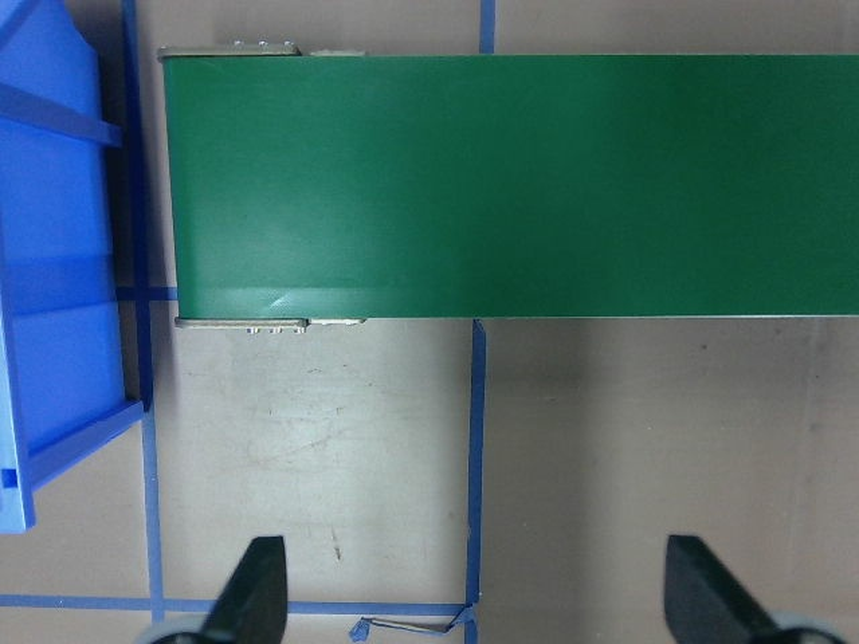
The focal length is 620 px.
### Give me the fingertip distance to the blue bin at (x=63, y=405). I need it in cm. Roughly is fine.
31 centimetres.

